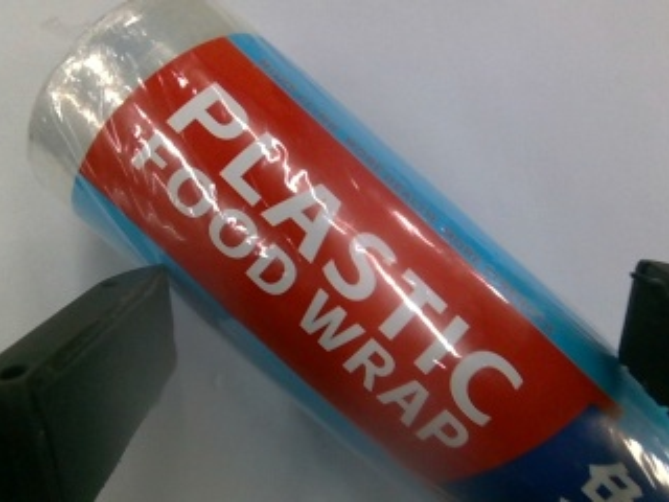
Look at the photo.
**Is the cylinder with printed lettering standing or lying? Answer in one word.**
Lying

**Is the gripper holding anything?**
It doesn't seem to have a firm grip on anything, but a packaged roll lies between its open fingers.

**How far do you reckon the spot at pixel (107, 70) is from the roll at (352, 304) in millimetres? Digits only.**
58

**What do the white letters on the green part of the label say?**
That part is red, not green; it says "PLASTIC FOOD WRAP".

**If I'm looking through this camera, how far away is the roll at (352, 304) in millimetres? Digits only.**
73

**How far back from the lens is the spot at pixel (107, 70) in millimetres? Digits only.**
79

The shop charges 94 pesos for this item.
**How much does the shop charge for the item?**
The shop charges 94 pesos for it.

